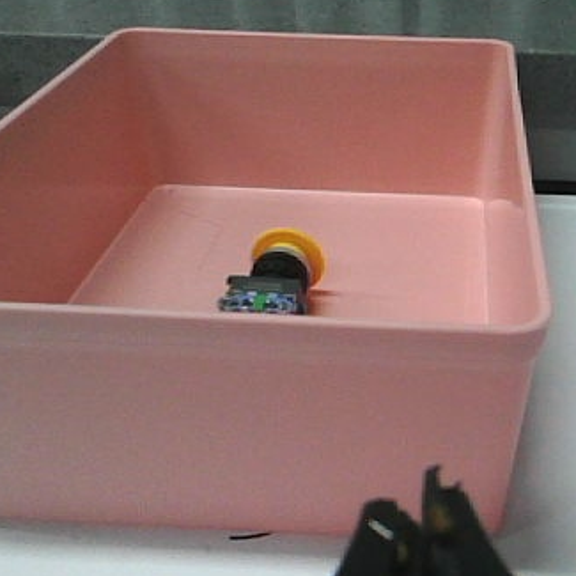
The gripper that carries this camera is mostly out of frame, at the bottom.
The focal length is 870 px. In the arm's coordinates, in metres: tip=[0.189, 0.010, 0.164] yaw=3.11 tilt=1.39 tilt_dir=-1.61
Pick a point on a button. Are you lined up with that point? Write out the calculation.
Button: pixel (277, 273)
Going straight down, the gripper lands: below the image
Error right in the image ≈ -0.066 m
Error up in the image ≈ 0.296 m
Image right, in the arm's axes = (cos(yaw), sin(yaw)) = (cos(3.11), sin(3.11)) = (-1.000, 0.032)
Image up, in the arm's axes = (-sin(yaw), cos(yaw)) = (-0.032, -1.000)
Move = error right × image right + error up × image up = -0.066 × (-1.000, 0.032) + 0.296 × (-0.032, -1.000) = (0.057, -0.298) m
Goal = tip + move = (0.189, 0.010) + (0.057, -0.298) = (0.246, -0.288) m
Distance to move = √(0.057² + (-0.298)²) = 0.303 m
Lined up (within 0.02 m)? 0.303 ≥ 0.02, so no
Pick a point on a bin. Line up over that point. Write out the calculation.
Bin: pixel (197, 417)
Going straight down, the gripper lands: below the image
Error right in the image ≈ -0.072 m
Error up in the image ≈ 0.149 m
Image right, in the arm's axes = (cos(yaw), sin(yaw)) = (cos(3.11), sin(3.11)) = (-1.000, 0.032)
Image up, in the arm's axes = (-sin(yaw), cos(yaw)) = (-0.032, -1.000)
Move = error right × image right + error up × image up = -0.072 × (-1.000, 0.032) + 0.149 × (-0.032, -1.000) = (0.067, -0.151) m
Goal = tip + move = (0.189, 0.010) + (0.067, -0.151) = (0.256, -0.141) m
Distance to move = √(0.067² + (-0.151)²) = 0.165 m
Lined up already (within 0.02 m)? 0.165 ≥ 0.02, so no
